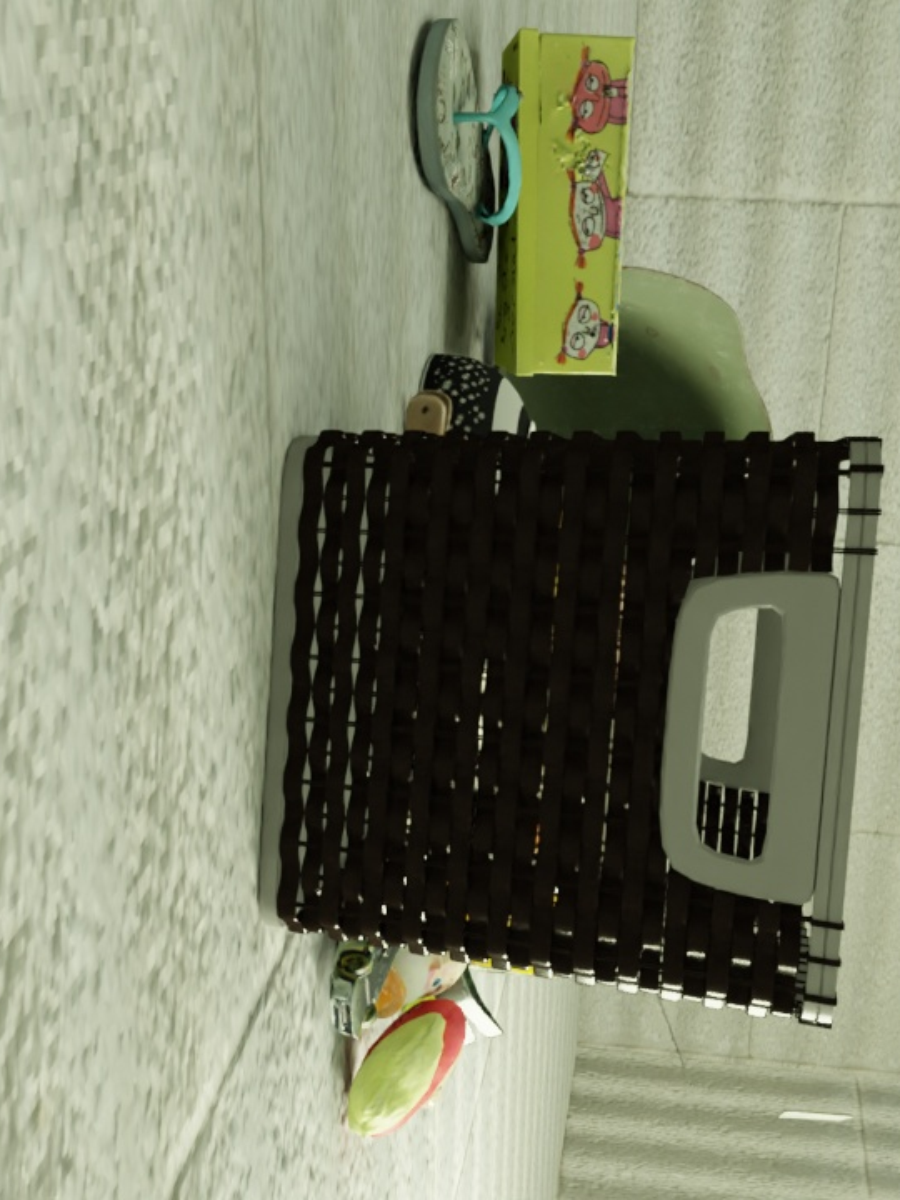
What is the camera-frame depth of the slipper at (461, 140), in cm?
96.2
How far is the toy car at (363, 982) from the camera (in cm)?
81.8
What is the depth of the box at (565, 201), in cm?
103.9
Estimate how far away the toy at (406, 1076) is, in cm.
89.4
